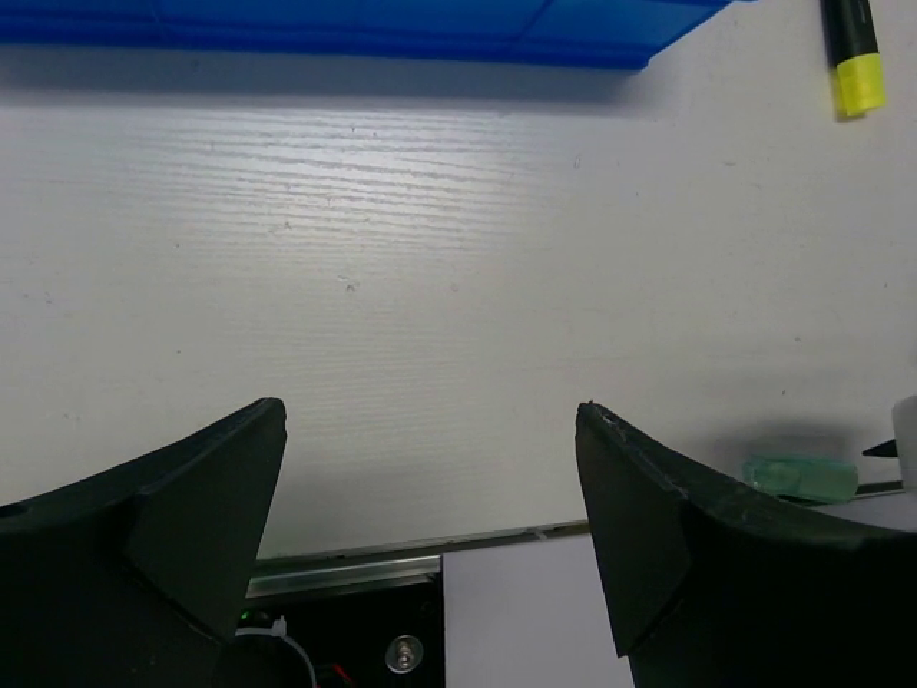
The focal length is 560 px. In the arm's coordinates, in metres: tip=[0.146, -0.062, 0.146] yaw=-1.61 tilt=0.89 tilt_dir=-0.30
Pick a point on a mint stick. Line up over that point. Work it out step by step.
Mint stick: at (800, 478)
Spot straight below the gripper: (354, 374)
Offset right in the image ≈ 0.275 m
Offset up in the image ≈ -0.068 m
Image right, in the arm's axes = (cos(yaw), sin(yaw)) = (cos(-1.61), sin(-1.61)) = (-0.039, -0.999)
Image up, in the arm's axes = (-sin(yaw), cos(yaw)) = (0.999, -0.039)
Move = offset right × image right + offset up × image up = 0.275 × (-0.039, -0.999) + (-0.068) × (0.999, -0.039) = (-0.079, -0.272) m
New position = tip + move = (0.146, -0.062) + (-0.079, -0.272) = (0.067, -0.334) m
Length of the move = √((-0.079)² + (-0.272)²) = 0.283 m
Lined up already (within 0.02 m)? 0.283 ≥ 0.02, so no
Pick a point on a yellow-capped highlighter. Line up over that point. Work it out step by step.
Yellow-capped highlighter: at (857, 58)
Spot straight below the gripper: (354, 374)
Offset right in the image ≈ 0.304 m
Offset up in the image ≈ 0.191 m
Image right, in the arm's axes = (cos(yaw), sin(yaw)) = (cos(-1.61), sin(-1.61)) = (-0.039, -0.999)
Image up, in the arm's axes = (-sin(yaw), cos(yaw)) = (0.999, -0.039)
Move = offset right × image right + offset up × image up = 0.304 × (-0.039, -0.999) + 0.191 × (0.999, -0.039) = (0.179, -0.311) m
New position = tip + move = (0.146, -0.062) + (0.179, -0.311) = (0.325, -0.373) m
Length of the move = √(0.179² + (-0.311)²) = 0.359 m
Lined up already (within 0.02 m)? 0.359 ≥ 0.02, so no
